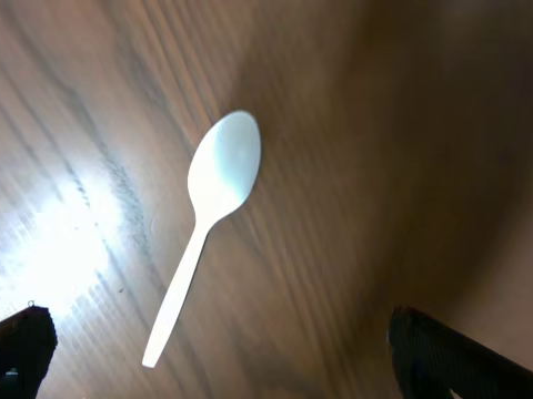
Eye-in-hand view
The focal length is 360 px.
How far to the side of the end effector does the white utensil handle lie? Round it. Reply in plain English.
Roughly 1in left for the white utensil handle.
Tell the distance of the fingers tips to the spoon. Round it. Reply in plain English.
Something like 5in.
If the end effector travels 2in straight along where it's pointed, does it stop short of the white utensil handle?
yes
